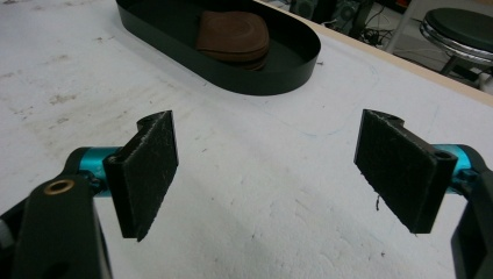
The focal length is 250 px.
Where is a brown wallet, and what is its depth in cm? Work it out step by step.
Position in the image: (233, 31)
Edges: (199, 32), (268, 44)
Apparent size = √((268 − 199)² + (44 − 32)²) = 70 px
Physical size ≈ 8.1 cm
Distance from the camera = focal length × physical size / apparent size = 250 × 8.1 / 70 = 28.9 cm
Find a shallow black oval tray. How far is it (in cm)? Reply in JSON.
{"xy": [162, 20], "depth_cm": 36.0}
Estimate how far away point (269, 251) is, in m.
0.16
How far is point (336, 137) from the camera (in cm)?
23.6
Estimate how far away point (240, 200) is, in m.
0.18
